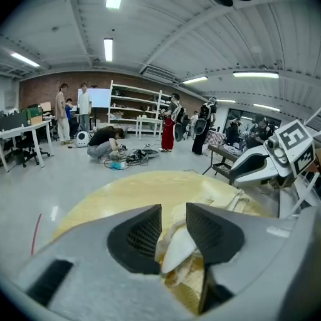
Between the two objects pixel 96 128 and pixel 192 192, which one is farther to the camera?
pixel 96 128

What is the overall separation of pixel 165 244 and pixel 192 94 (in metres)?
6.082

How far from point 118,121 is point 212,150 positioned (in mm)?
3899

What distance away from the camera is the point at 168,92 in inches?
163.68

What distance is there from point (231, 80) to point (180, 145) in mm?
3325

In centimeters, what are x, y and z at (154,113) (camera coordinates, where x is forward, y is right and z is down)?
(397.7, -29.9, -212.6)

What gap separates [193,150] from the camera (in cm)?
291.8

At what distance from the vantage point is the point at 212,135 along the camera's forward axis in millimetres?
2493

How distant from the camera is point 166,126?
241.6 centimetres

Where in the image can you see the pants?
(177, 250)

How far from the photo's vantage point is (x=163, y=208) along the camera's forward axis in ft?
0.739

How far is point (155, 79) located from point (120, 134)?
3.798 meters

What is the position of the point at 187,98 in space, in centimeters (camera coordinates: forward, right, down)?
(464.4, 149.3, -359.5)

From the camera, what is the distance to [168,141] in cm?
255.8

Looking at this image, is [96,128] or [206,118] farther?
[96,128]

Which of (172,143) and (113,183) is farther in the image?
(172,143)

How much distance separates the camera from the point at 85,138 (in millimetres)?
2178

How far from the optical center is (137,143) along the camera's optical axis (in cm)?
296.1
